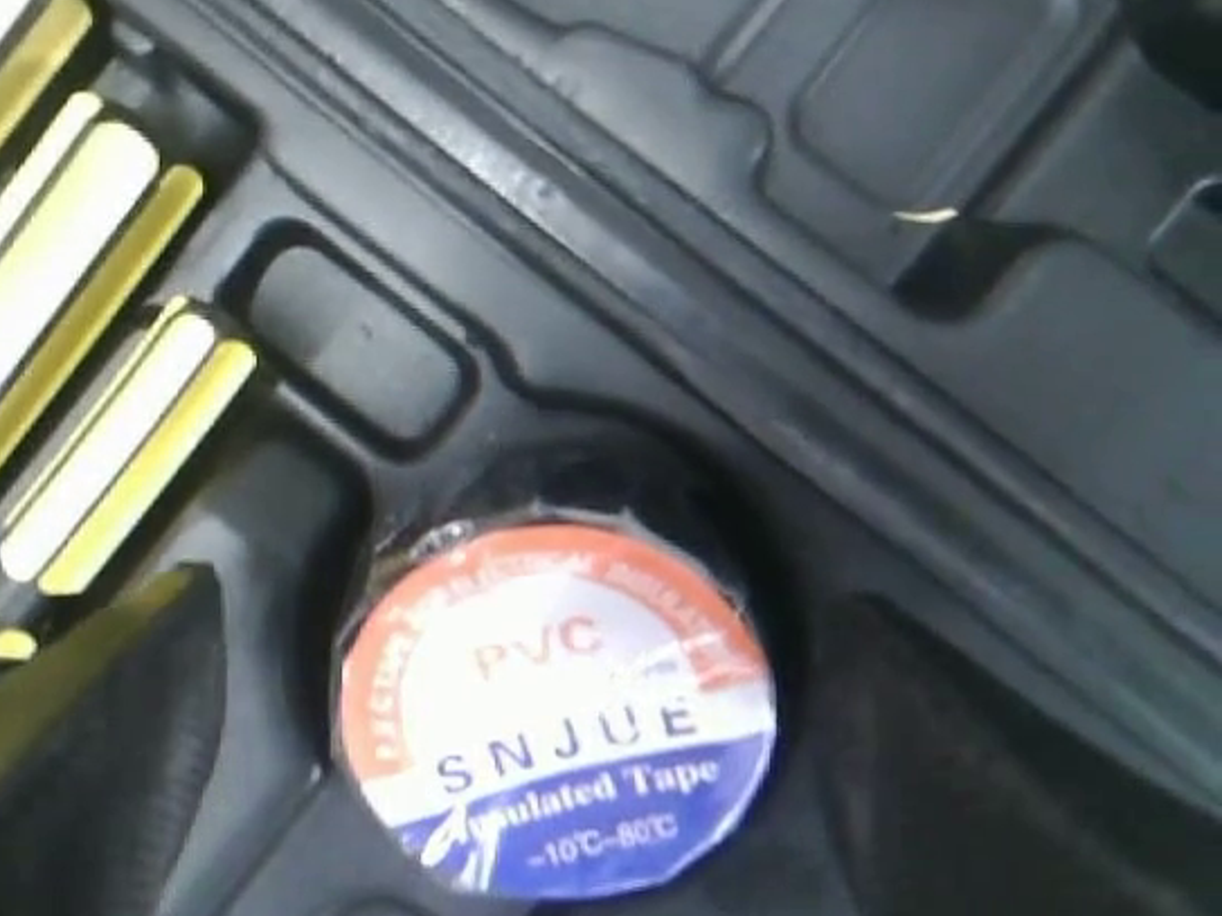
Would a ruler show the black tape roll at x=552, y=732 as wider than 3 inches? True or false? Answer: False.
